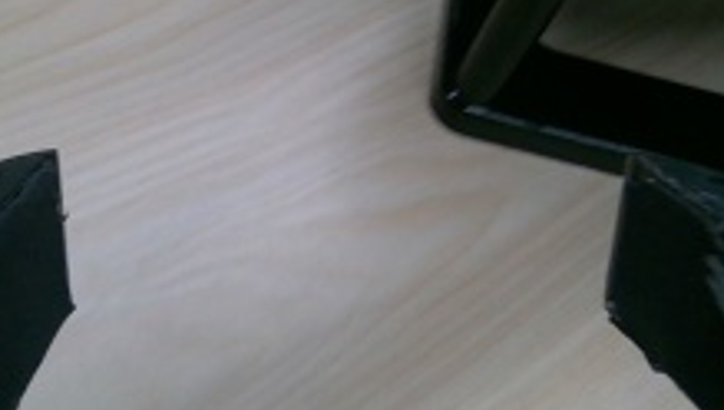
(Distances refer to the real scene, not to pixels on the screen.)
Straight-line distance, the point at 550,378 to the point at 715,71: 15 cm.
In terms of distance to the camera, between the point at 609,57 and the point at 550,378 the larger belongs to the point at 609,57.
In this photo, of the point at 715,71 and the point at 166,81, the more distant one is the point at 715,71.
